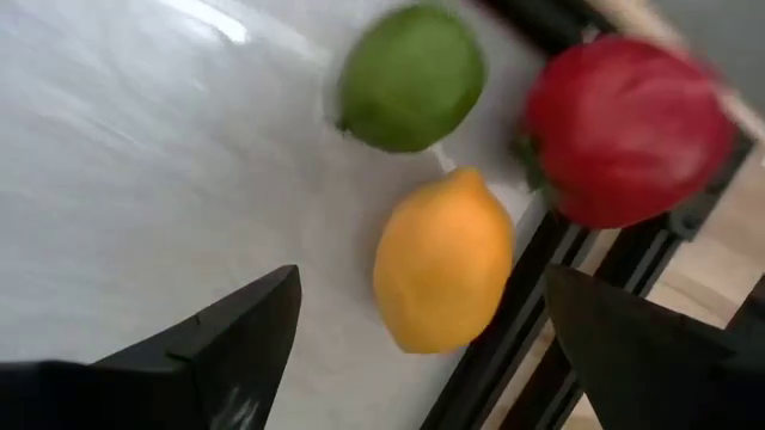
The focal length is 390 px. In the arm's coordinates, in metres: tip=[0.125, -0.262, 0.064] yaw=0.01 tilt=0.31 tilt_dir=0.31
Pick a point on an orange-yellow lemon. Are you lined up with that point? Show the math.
Orange-yellow lemon: pixel (442, 259)
Going straight down, the gripper lands at: (388, 243)
Error right in the picture ≈ 0.014 m
Error up in the picture ≈ -0.001 m
Picture right, in the arm's axes = (cos(yaw), sin(yaw)) = (cos(0.01), sin(0.01)) = (1.000, 0.010)
Picture up, in the arm's axes = (-sin(yaw), cos(yaw)) = (-0.010, 1.000)
Move = error right × picture right + error up × picture up = 0.014 × (1.000, 0.010) + (-0.001) × (-0.010, 1.000) = (0.014, -0.001) m
New position = tip + move = (0.125, -0.262) + (0.014, -0.001) = (0.139, -0.263) m
Distance to move = √(0.014² + (-0.001)²) = 0.014 m
Lined up (within 0.02 m)? 0.014 < 0.02, so yes
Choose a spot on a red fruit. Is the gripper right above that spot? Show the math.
Red fruit: pixel (625, 127)
Going straight down, the gripper lands at: (388, 243)
Error right in the picture ≈ 0.064 m
Error up in the picture ≈ 0.042 m
Picture right, in the arm's axes = (cos(yaw), sin(yaw)) = (cos(0.01), sin(0.01)) = (1.000, 0.010)
Picture up, in the arm's axes = (-sin(yaw), cos(yaw)) = (-0.010, 1.000)
Move = error right × picture right + error up × picture up = 0.064 × (1.000, 0.010) + 0.042 × (-0.010, 1.000) = (0.064, 0.043) m
New position = tip + move = (0.125, -0.262) + (0.064, 0.043) = (0.189, -0.219) m
Distance to move = √(0.064² + 0.043²) = 0.077 m
Lined up (within 0.02 m)? 0.077 ≥ 0.02, so no
